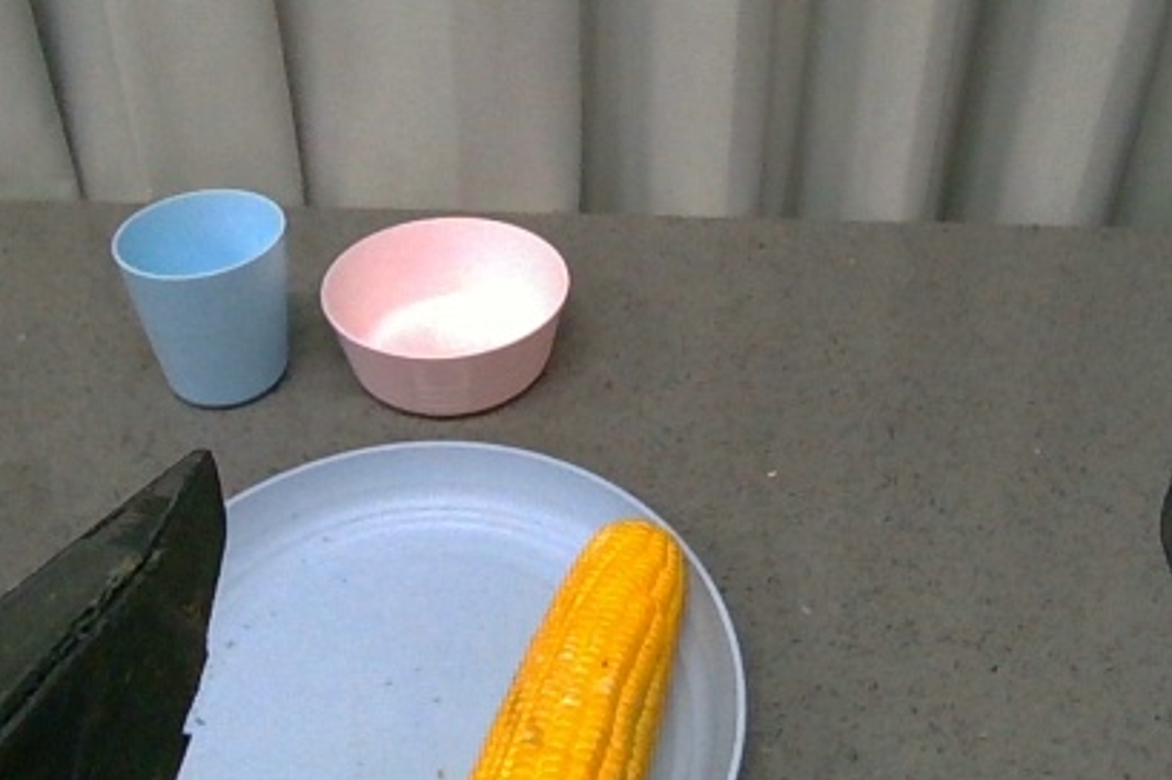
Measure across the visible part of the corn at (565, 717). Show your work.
Actual size: about 4.9 cm
Edge pixels: (506, 698), (656, 748)
Size in the image = sqrt((656 - 506)^2 + (748 - 698)^2) = 158 px
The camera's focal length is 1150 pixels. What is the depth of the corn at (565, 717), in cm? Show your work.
Depth = focal length * actual size / size in the image = 1150 * 4.9 / 158 = 35.7 cm
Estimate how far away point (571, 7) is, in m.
0.654
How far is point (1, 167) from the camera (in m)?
0.712
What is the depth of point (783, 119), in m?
0.709
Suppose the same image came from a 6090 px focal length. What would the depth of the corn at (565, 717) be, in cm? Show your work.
Depth = focal length * actual size / size in the image = 6090 * 4.9 / 158 = 188.9 cm
